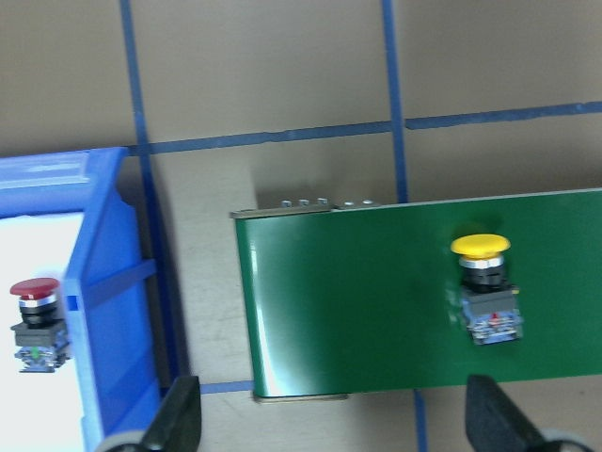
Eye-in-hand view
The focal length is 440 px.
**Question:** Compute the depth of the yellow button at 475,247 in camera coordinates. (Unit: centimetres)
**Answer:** The yellow button at 475,247 sits about 33.2 centimetres away.

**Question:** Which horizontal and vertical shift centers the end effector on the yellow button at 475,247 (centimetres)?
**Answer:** Approximately 11.7 centimetres to the right and 2.3 centimetres up.

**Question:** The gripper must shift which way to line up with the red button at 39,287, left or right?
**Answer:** The answer is left.

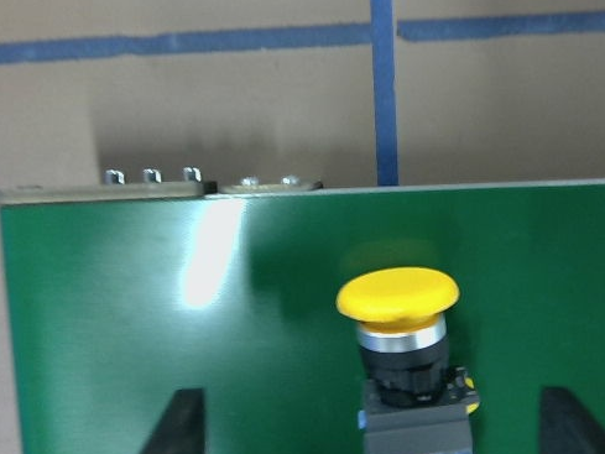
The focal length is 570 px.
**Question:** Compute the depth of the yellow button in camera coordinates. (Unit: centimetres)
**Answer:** The yellow button sits about 19.1 centimetres away.

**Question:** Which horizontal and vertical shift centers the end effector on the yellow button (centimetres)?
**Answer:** Approximately 1.0 centimetres to the right and 2.0 centimetres up.

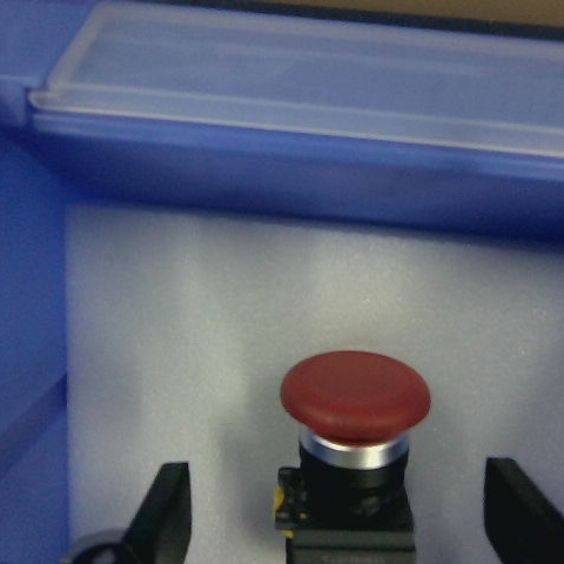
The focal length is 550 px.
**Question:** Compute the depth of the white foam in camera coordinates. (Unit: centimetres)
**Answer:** The white foam sits about 16.2 centimetres away.

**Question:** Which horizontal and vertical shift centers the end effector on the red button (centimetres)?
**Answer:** Approximately 0.4 centimetres to the right and 3.0 centimetres up.

